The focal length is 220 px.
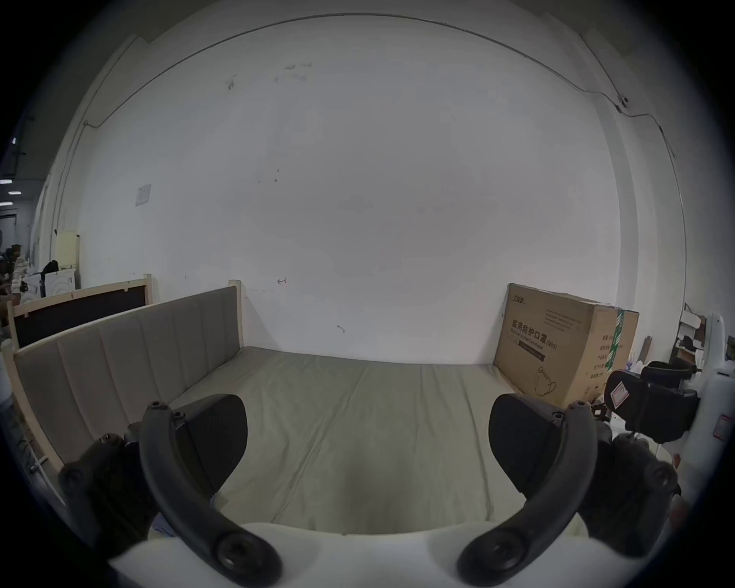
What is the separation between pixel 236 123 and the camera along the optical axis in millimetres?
925

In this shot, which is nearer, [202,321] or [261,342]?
[202,321]

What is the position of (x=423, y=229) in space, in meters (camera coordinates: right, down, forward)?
(0.281, -0.330, 1.033)

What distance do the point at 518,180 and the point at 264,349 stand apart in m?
1.78

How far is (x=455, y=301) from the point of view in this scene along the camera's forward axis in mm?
1092

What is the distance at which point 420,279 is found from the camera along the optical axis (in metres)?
1.08

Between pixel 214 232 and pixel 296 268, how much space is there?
58.0 centimetres

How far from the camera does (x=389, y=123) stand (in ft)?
3.07

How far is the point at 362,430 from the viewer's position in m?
0.61

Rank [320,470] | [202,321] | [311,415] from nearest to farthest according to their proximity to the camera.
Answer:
[320,470]
[311,415]
[202,321]

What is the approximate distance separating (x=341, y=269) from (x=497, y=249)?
85.3 centimetres

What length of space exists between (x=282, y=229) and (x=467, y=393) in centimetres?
119.4

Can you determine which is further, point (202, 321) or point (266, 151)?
point (266, 151)

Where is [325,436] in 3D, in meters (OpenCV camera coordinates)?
(-0.130, 0.431, 0.567)

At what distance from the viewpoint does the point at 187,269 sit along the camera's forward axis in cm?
108.1

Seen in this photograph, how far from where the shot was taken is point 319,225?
103.8 centimetres

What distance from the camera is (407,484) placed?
407 millimetres

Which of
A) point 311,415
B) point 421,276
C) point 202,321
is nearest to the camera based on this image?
point 311,415

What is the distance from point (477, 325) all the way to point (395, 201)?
2.623 feet

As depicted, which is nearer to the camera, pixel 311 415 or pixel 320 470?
pixel 320 470

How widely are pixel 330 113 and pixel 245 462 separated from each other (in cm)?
155.0

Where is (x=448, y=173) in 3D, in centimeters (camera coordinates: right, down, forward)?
(42.3, -63.7, 97.8)

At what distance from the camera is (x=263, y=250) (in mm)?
1062
